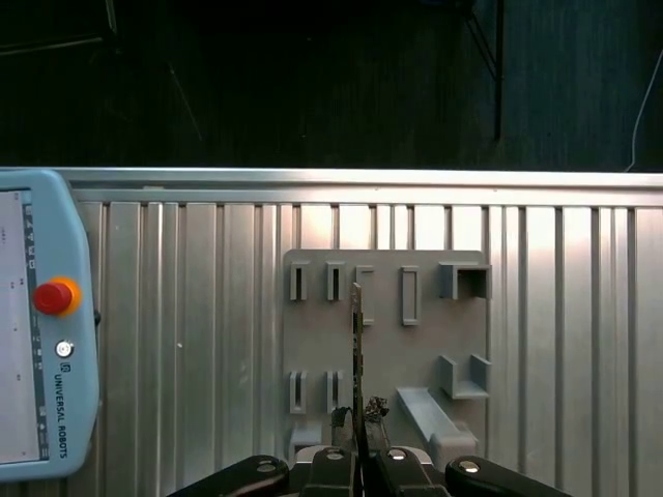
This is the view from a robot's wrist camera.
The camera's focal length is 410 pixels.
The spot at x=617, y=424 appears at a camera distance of 0.43 m.
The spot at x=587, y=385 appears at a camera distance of 0.43 m.
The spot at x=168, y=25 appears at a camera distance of 1.24 m.
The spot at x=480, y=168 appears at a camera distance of 1.25 m.
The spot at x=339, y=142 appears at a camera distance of 1.24 m.
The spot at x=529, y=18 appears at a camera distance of 1.27 m.
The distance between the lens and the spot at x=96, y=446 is 0.42 m.
